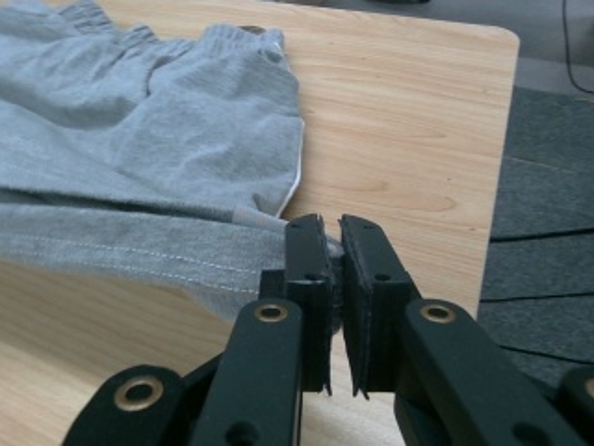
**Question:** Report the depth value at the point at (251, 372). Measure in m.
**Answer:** About 0.057 m

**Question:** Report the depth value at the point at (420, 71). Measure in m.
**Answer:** About 0.341 m

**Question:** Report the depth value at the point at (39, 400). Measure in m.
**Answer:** About 0.184 m

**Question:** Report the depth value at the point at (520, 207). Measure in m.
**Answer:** About 1.015 m

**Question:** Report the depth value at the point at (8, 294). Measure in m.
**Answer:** About 0.222 m

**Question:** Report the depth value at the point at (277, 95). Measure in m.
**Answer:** About 0.304 m

